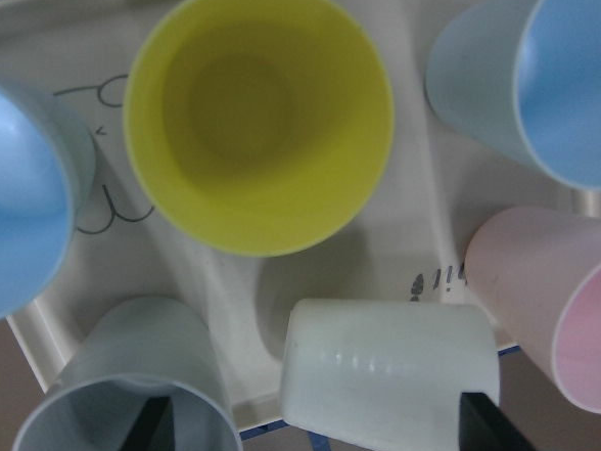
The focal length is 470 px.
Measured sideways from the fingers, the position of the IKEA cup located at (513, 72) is 2.2 in right.
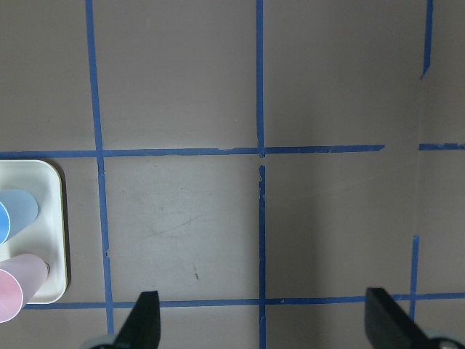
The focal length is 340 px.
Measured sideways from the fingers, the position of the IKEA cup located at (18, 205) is 12.1 in left.
